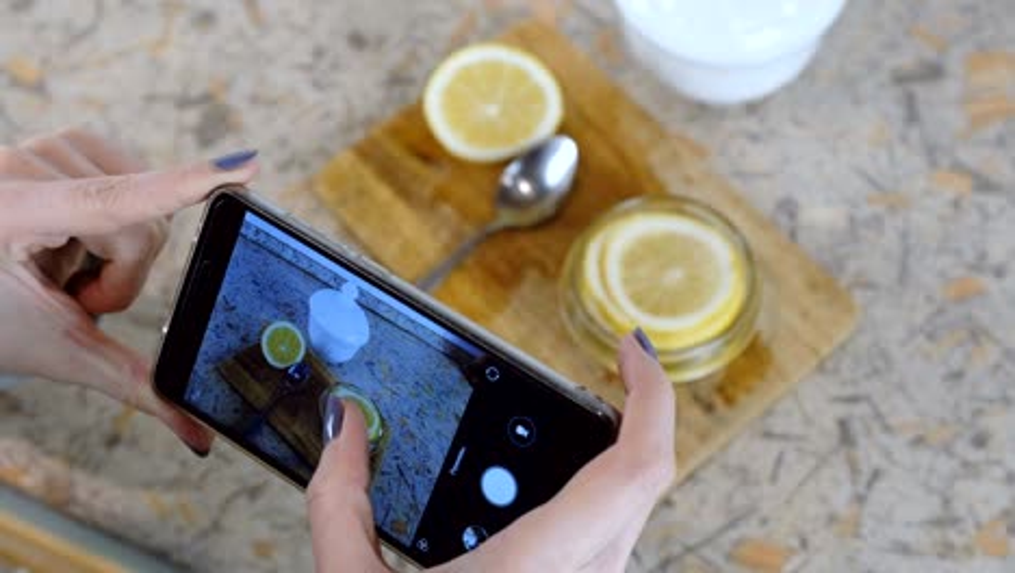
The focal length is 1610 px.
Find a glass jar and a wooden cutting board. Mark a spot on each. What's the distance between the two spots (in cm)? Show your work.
Glass jar: pixel (679, 346), depth ~ 60.6 cm
Wooden cutting board: pixel (525, 263), depth ~ 64.6 cm
Gap across the image ~ 6.5 cm
Depth gap = 64.6 - 60.6 = 4.0 cm
Distance = sqrt(gap across the image**2 + depth gap**2) = sqrt(6.5**2 + 4.0**2) = 7.6 cm
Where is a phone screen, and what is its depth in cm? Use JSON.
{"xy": [391, 374], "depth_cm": 54.7}
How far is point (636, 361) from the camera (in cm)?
52.2
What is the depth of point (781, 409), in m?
0.622
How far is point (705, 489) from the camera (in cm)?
61.2
